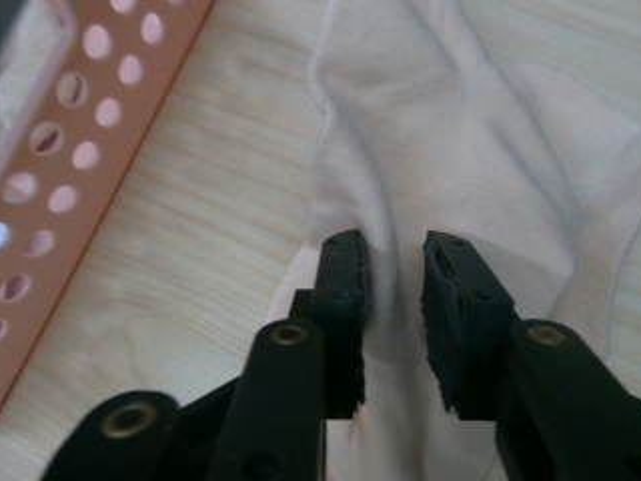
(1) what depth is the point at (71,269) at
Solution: 156 mm
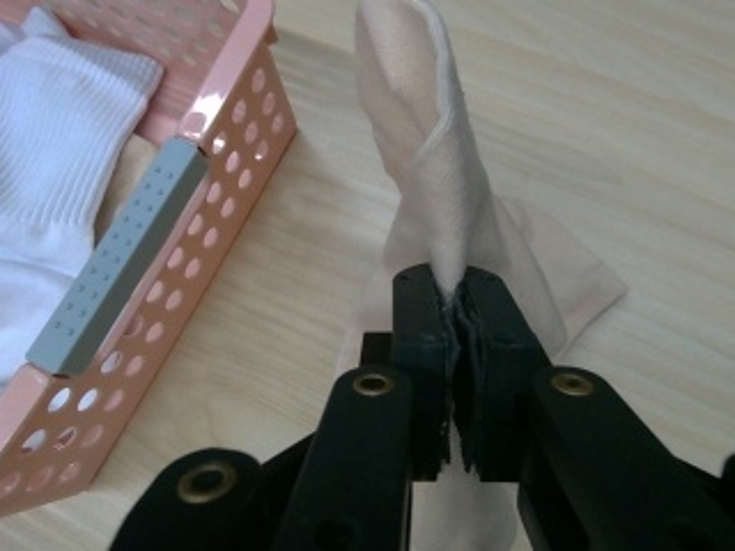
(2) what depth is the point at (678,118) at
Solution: 230 mm
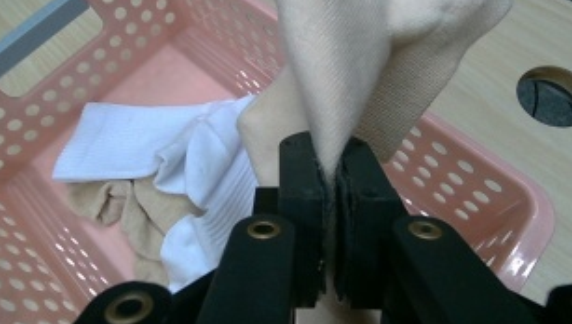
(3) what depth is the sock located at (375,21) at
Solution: 92 mm
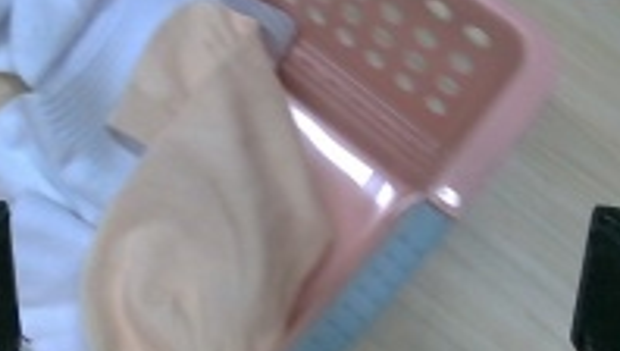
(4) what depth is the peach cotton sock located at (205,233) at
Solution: 235 mm
